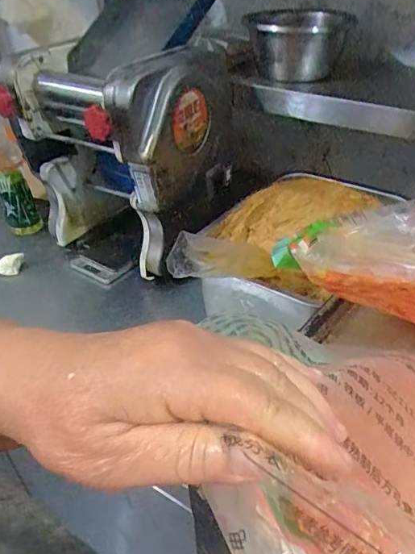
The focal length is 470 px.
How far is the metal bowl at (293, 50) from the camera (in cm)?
87.3
